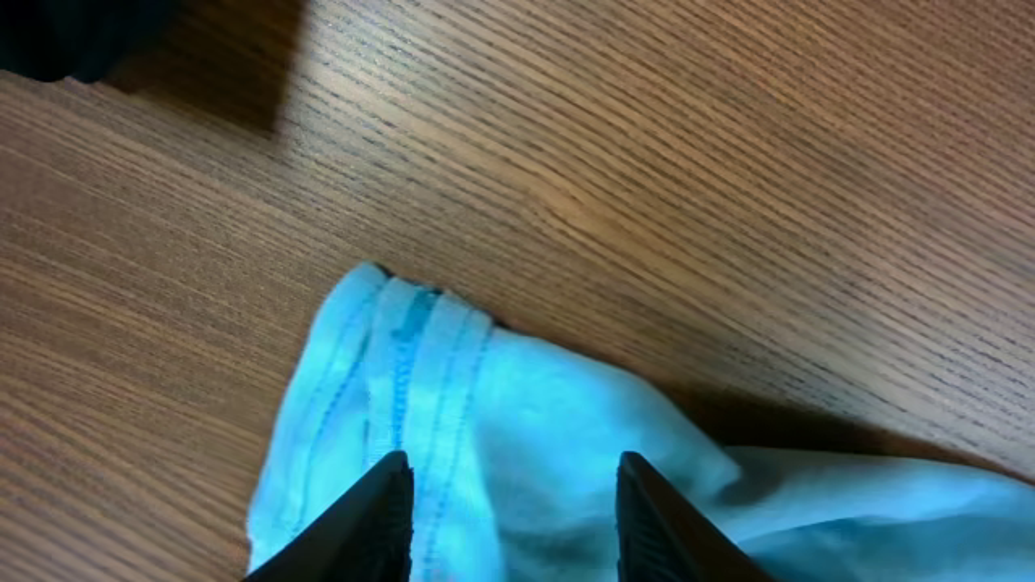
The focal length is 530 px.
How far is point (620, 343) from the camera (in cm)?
14.6
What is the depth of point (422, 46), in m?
0.131
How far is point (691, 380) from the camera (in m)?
0.148
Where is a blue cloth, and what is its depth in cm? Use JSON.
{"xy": [511, 414], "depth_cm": 14.5}
